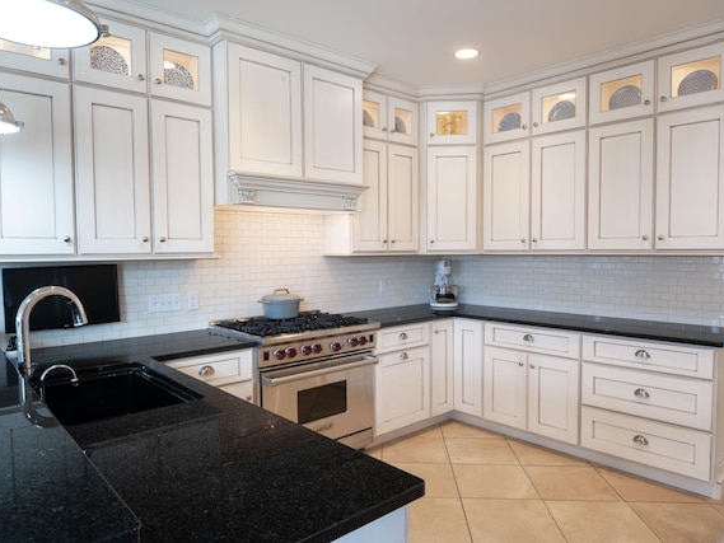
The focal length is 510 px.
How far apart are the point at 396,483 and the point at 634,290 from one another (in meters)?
3.12

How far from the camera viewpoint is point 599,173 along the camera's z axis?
337 centimetres

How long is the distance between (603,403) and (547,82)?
2.24 meters

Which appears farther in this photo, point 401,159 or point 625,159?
point 401,159

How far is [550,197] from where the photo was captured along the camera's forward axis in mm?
3623

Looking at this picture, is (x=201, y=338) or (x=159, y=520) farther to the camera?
(x=201, y=338)

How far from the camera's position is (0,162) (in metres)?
2.23

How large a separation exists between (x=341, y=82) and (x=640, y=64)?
74.4 inches

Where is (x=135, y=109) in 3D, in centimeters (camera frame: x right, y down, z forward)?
(-117, -83, 261)

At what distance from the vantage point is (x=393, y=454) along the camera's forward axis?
344cm

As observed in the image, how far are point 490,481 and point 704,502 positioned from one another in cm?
113

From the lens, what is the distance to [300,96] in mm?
3173

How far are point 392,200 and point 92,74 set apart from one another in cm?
212

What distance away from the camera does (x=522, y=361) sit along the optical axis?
357cm

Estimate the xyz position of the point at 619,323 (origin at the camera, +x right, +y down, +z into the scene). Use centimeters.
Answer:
(171, 35, 338)

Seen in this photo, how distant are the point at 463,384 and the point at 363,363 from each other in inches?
41.1

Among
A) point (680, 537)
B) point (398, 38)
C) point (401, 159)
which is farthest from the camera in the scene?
point (401, 159)

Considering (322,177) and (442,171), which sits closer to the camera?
(322,177)

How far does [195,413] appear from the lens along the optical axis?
1.49 metres

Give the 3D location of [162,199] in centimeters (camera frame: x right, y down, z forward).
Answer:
(-107, -39, 270)

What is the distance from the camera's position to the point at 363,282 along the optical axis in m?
4.16

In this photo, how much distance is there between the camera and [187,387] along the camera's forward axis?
1775 millimetres

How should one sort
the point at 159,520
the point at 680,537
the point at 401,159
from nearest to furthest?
the point at 159,520
the point at 680,537
the point at 401,159
